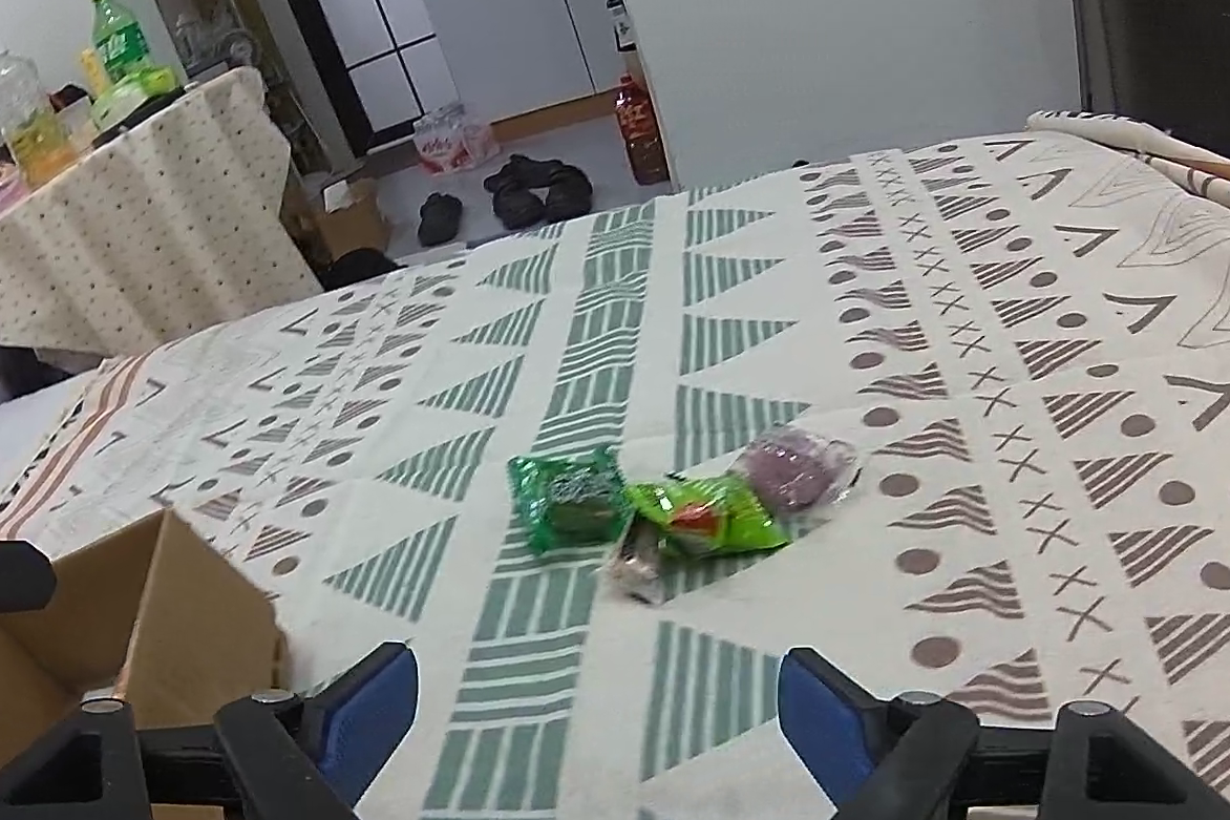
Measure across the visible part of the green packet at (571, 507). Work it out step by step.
Physical span ~ 3.9 cm
Edges: (563, 459), (578, 545)
Apparent span = sqrt((578 - 563)**2 + (545 - 459)**2) = 87 px
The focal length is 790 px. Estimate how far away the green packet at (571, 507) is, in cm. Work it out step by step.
Distance = focal length * physical span / apparent span = 790 * 3.9 / 87 = 35.4 cm
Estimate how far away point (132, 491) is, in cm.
55.2
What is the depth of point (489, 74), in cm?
252.2
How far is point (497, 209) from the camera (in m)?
1.975
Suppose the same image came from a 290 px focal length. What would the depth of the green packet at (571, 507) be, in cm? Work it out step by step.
Distance = focal length * physical span / apparent span = 290 * 3.9 / 87 = 13.0 cm
